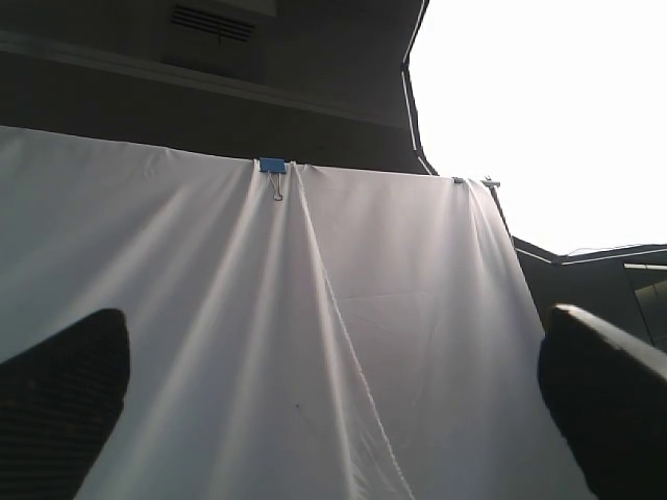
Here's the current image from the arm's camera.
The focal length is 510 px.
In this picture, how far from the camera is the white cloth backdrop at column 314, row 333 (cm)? Somewhere near 53.6 centimetres.
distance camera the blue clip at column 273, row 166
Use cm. It's roughly 64.4 centimetres from the lens.
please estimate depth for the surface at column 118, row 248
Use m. 0.529 metres or so.
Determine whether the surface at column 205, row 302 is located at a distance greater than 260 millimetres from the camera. yes
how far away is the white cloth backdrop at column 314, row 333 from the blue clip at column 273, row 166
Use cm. Approximately 22.4 centimetres.
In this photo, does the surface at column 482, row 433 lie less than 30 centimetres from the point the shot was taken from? no
